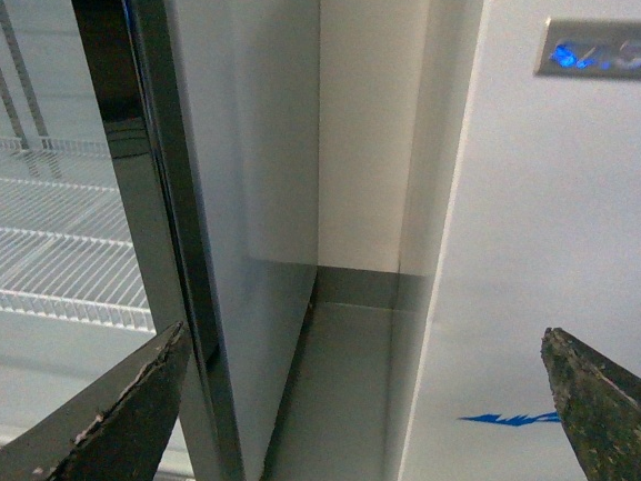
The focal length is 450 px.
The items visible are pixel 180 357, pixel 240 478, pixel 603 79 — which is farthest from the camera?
pixel 240 478

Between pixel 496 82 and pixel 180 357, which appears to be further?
pixel 496 82

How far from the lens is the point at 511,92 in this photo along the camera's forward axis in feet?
0.690

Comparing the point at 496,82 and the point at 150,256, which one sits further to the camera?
the point at 150,256

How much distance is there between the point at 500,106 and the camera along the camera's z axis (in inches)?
8.44

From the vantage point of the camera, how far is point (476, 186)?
0.238 metres

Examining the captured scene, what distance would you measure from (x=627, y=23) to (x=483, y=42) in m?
0.059

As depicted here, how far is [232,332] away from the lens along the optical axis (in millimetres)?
430

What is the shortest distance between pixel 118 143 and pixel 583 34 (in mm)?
251

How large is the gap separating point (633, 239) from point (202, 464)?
441 millimetres

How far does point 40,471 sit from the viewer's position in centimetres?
5.9

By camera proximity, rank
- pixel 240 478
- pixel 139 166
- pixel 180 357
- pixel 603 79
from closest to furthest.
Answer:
pixel 180 357 → pixel 603 79 → pixel 139 166 → pixel 240 478

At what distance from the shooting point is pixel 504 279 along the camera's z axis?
0.873 ft

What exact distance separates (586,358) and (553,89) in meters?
0.164

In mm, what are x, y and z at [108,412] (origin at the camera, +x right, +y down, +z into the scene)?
(-34, 27, 70)

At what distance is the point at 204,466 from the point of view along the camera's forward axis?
18.28 inches

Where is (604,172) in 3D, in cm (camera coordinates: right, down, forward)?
(14.6, -3.5, 22.4)

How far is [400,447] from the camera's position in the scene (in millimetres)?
401

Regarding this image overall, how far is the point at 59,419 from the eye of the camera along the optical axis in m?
0.068

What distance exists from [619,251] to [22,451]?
281mm

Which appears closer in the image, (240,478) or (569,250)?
(569,250)

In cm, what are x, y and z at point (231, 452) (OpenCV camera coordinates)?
(-9.6, 23.1, 47.7)

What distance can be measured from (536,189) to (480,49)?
0.079m
